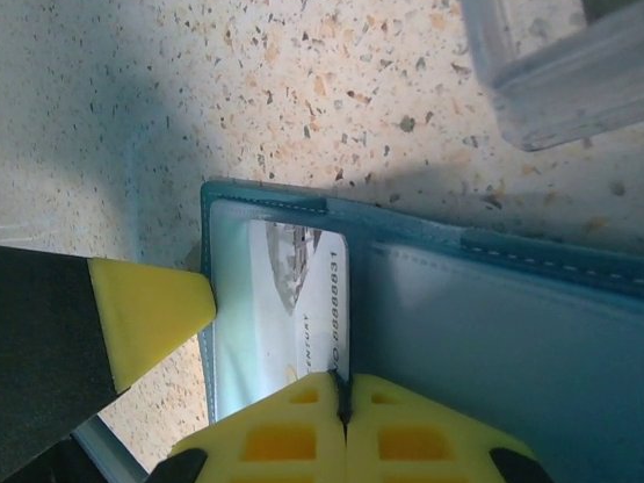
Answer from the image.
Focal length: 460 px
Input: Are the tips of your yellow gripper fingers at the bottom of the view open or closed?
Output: Closed, or nearly so
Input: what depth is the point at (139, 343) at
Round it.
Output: 12 centimetres.
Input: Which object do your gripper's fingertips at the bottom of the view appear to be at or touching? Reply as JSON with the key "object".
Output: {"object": "card"}
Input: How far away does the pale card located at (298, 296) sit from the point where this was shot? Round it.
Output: 11 centimetres.
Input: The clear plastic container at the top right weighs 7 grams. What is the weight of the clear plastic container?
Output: 7 grams
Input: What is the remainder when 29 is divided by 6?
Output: The remainder is 5.
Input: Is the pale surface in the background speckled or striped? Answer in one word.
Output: Speckled
